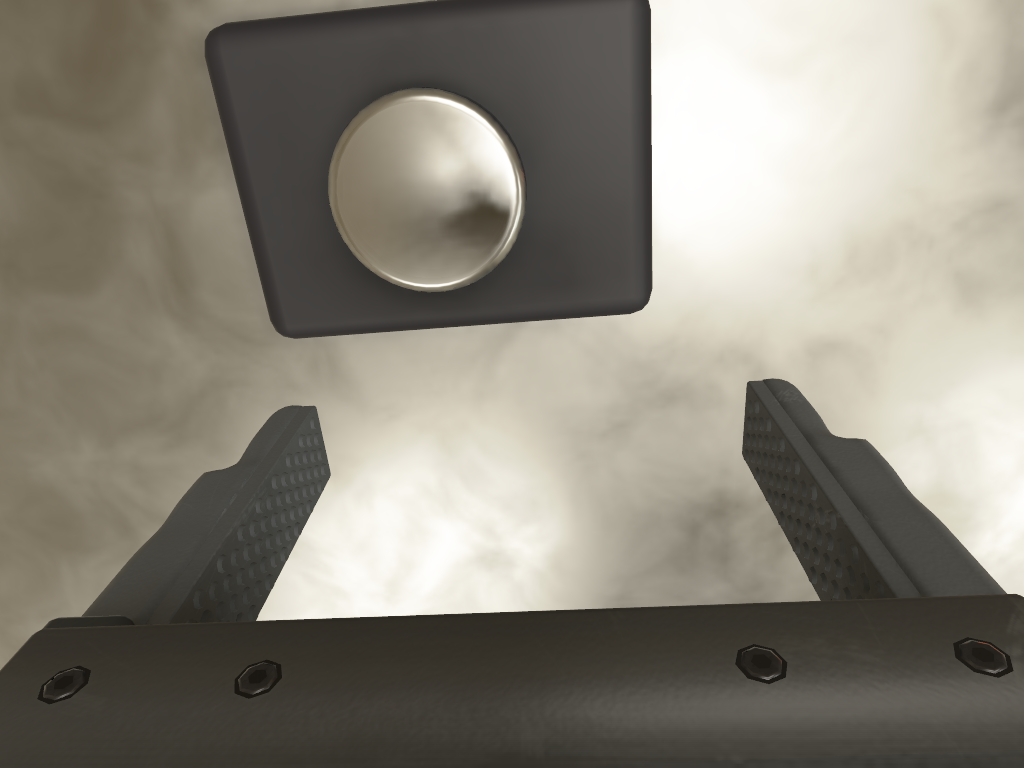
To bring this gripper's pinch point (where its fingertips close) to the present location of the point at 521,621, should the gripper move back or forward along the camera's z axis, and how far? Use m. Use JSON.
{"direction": "back", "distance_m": 0.089}

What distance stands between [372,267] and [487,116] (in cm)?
6.3

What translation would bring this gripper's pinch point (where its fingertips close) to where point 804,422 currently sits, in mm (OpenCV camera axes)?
(54, -3, -28)

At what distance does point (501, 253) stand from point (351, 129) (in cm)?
6.1

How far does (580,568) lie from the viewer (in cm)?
37.0

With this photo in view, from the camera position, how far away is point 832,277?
29.9 cm

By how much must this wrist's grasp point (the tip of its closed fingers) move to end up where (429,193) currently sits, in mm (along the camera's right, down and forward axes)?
(-31, -73, 58)

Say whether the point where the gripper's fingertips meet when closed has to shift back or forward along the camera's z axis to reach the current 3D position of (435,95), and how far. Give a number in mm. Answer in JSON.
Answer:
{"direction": "forward", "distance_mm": 47}

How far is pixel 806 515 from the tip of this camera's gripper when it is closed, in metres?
0.065

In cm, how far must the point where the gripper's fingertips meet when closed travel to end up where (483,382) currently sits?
16.4

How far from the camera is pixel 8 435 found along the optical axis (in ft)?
1.140

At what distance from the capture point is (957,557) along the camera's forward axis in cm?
9.6

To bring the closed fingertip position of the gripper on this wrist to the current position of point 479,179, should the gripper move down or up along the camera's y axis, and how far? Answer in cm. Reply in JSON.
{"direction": "up", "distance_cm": 7.7}

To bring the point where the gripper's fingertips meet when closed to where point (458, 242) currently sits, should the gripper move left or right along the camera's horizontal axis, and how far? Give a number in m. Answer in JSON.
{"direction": "left", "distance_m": 0.022}

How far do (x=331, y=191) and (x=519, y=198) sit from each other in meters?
0.062

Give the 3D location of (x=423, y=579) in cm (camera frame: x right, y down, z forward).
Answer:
(-4.9, 10.8, 37.7)

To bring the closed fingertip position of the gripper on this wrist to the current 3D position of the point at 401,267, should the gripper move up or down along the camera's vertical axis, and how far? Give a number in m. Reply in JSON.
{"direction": "up", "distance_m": 0.051}

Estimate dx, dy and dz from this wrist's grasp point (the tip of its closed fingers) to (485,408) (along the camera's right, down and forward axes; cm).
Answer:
(-1.7, 0.1, 16.8)

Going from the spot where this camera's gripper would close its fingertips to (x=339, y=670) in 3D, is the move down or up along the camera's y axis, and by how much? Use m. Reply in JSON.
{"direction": "down", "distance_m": 0.018}

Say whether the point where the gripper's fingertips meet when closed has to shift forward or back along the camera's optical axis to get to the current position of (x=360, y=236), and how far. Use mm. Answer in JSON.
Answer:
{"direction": "forward", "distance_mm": 65}
